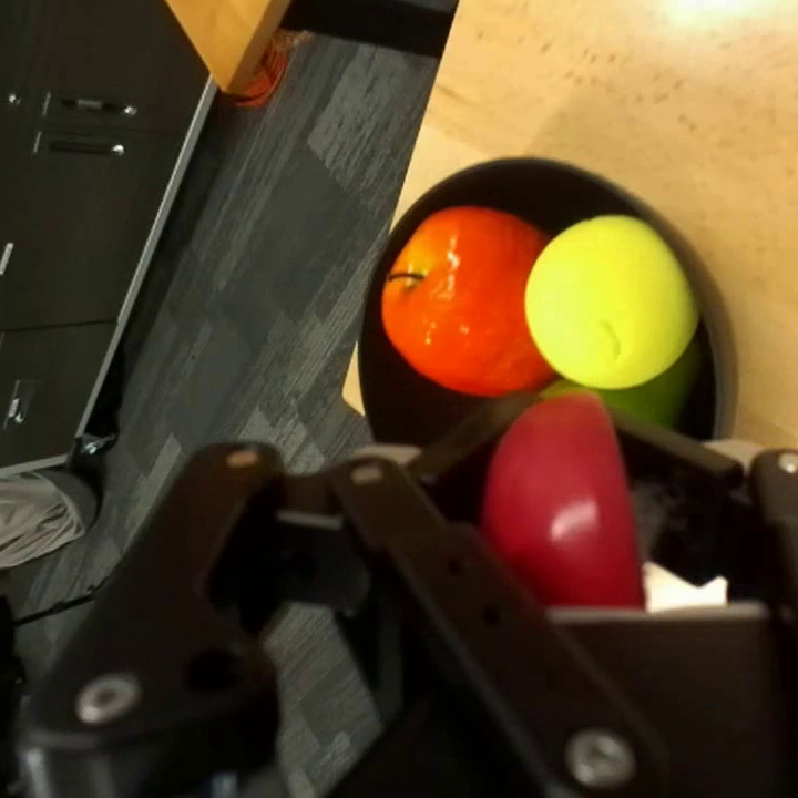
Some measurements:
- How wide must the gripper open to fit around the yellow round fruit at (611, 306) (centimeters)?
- Just about 5.3 cm.
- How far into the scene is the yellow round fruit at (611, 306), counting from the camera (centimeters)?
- Close to 26.3 cm.
